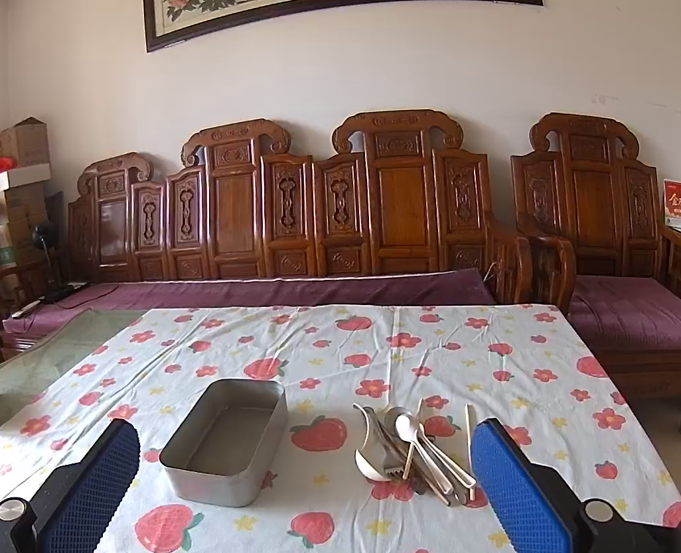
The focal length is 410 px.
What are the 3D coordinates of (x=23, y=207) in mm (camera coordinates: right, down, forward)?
(-1673, -413, 1685)

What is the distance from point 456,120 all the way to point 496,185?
1.009ft

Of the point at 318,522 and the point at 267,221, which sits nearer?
the point at 318,522

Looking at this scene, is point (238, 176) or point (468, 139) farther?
point (238, 176)

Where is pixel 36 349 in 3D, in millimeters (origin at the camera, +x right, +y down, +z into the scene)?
(-815, 183, 868)

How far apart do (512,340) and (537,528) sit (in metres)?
0.767

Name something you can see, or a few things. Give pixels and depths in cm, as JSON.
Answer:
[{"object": "armchair", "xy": [633, 262], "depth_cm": 138.7}, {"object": "empty grey metal tin", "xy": [228, 449], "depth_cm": 51.9}]

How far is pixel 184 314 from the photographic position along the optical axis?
3.389 ft

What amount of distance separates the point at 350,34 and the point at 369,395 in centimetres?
149.7

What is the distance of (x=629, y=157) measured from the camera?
1368mm

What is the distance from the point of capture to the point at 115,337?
3.015ft

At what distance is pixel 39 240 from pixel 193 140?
36.34 inches

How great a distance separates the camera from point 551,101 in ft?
4.704

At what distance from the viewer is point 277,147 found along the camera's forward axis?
5.450ft

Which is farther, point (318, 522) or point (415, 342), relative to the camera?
point (415, 342)

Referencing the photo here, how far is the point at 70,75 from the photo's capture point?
5.740 ft

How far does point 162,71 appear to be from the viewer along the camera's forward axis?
1.680 meters

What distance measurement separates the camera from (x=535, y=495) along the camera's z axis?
0.078 m
